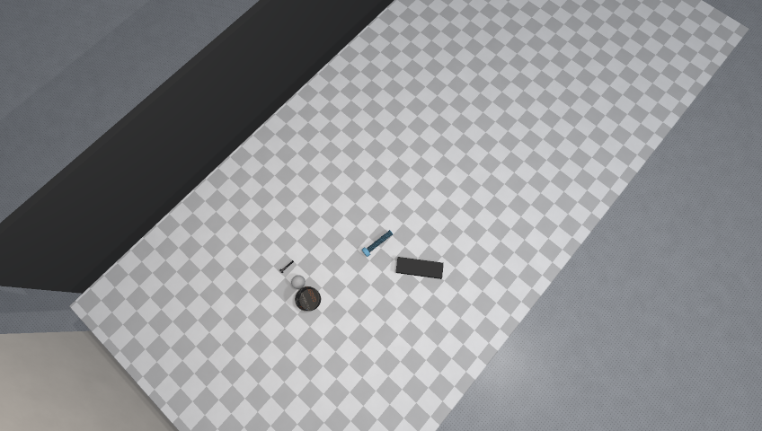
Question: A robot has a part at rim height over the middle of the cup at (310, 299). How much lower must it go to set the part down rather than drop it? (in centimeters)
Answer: 3.8 centimeters

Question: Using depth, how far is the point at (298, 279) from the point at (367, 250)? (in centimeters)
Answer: 18.3 centimeters

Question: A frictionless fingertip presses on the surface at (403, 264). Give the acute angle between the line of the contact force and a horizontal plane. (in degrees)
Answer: 90°

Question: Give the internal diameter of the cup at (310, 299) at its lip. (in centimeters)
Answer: 5.5 centimeters

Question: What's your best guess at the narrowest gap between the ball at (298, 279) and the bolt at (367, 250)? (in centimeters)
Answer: 15.8 centimeters

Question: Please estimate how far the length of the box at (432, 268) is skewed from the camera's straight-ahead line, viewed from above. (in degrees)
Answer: 79°

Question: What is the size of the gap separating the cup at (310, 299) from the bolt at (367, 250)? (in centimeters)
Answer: 14.6 centimeters

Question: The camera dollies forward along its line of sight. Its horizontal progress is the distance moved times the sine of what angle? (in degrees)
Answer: 15°

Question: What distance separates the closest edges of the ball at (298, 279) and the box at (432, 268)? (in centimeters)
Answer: 22.5 centimeters

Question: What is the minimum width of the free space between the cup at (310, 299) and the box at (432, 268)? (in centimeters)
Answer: 19.3 centimeters

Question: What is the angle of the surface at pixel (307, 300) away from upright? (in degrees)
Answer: 90°

